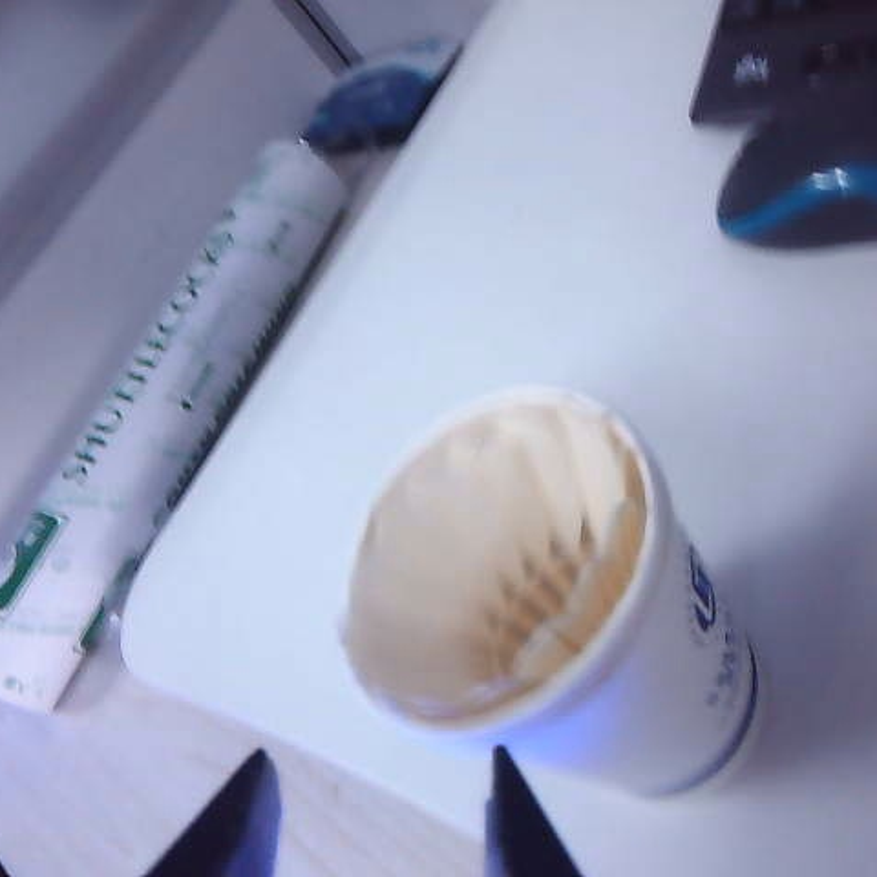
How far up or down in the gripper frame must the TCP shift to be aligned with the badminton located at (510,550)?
Move the gripper 3.1 centimeters down.
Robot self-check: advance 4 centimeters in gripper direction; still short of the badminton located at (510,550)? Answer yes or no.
Yes
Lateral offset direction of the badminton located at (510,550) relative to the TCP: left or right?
Confirmed: right.
